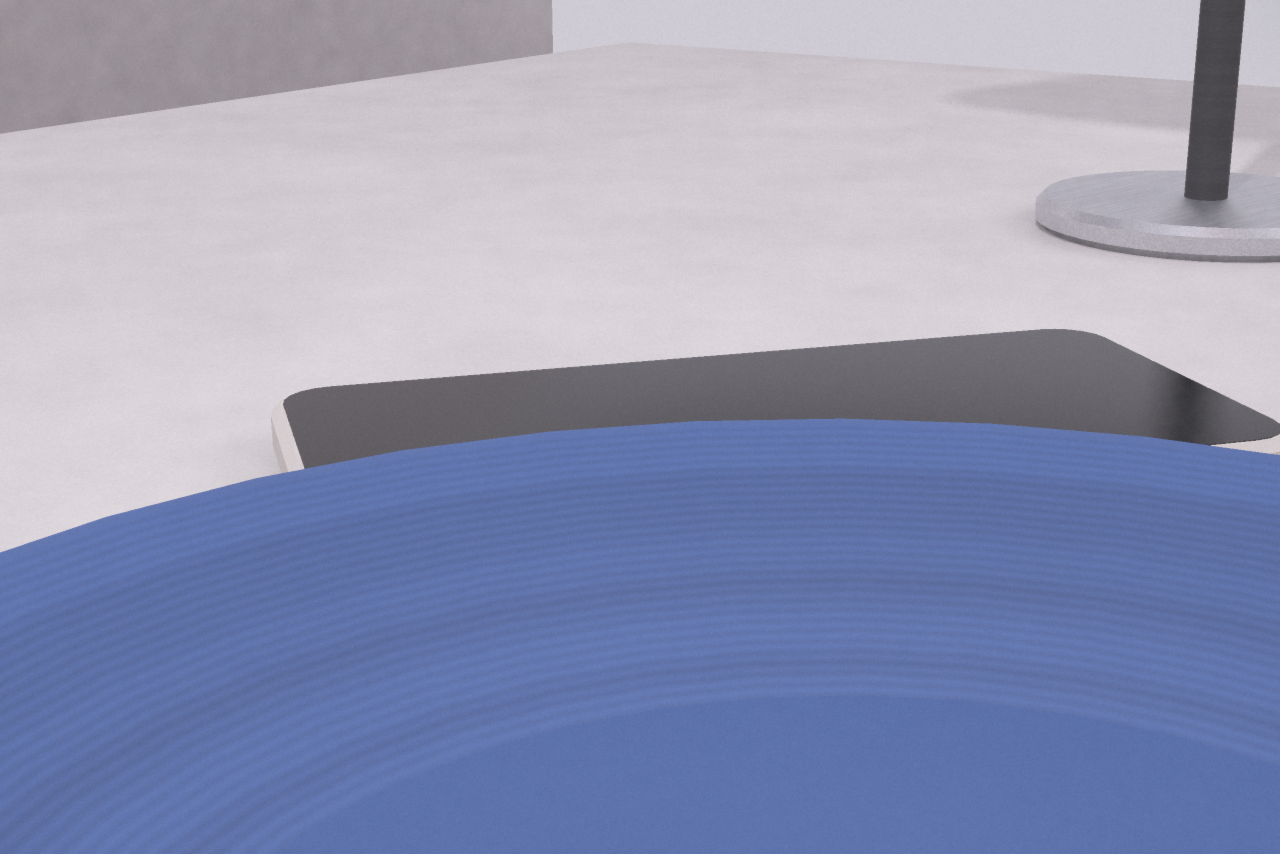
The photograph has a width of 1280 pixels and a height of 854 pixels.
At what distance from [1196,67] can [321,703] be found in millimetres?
331

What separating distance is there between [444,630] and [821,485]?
0.174 feet

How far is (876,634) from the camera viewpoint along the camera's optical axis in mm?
209

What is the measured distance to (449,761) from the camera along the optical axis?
18.8cm

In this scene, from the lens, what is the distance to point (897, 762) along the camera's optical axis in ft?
0.613

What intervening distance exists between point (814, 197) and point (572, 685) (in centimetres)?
32.4

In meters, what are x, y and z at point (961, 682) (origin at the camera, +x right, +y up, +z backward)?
(0.035, -0.028, -0.202)

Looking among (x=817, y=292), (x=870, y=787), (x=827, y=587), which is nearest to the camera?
(x=870, y=787)

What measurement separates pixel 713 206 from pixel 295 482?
0.951 feet

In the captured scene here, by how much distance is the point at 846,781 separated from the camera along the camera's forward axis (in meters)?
0.183

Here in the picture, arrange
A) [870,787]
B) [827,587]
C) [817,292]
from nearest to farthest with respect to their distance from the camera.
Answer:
[870,787], [827,587], [817,292]

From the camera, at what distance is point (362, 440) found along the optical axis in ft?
0.903

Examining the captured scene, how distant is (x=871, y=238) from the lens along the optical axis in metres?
0.454

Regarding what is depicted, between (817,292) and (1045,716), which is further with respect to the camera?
(817,292)

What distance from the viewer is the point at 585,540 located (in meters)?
0.220

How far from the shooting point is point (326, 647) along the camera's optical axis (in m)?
0.198

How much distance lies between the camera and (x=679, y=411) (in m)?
0.288

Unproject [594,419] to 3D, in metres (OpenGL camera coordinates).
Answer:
(-0.007, 0.001, -0.285)

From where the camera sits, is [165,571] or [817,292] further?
[817,292]

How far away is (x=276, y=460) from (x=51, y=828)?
0.432 feet

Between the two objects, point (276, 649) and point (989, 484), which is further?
point (989, 484)

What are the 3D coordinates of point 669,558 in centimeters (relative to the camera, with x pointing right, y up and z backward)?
(0.3, -1.6, -21.8)

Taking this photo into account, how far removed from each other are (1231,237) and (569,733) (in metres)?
0.280
